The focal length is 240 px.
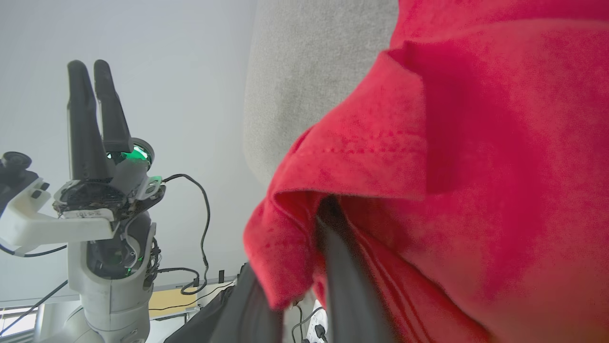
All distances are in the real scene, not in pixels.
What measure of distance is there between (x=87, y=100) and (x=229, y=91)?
0.49 m

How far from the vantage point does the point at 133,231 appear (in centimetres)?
22.5

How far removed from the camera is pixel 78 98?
163 mm

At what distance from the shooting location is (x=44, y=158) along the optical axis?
546 millimetres

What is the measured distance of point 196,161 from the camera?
2.248ft

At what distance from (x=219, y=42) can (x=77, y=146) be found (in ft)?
1.68

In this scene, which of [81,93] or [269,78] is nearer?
[81,93]

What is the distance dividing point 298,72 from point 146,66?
0.50 meters

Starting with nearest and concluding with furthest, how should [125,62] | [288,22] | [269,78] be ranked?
[288,22] < [269,78] < [125,62]

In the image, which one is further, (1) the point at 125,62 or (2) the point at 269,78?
(1) the point at 125,62

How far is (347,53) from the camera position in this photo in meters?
0.18

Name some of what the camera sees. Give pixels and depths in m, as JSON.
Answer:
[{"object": "small label", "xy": [86, 215], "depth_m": 0.171}]

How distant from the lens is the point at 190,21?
54.8cm

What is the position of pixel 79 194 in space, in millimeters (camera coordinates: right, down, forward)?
(-170, 19, 171)

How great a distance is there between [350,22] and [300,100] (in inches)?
3.58

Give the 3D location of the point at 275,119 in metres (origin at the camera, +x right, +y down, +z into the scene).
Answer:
(-0.038, -0.066, 0.313)

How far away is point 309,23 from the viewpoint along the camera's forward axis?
236 millimetres

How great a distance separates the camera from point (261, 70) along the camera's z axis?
36.7 cm
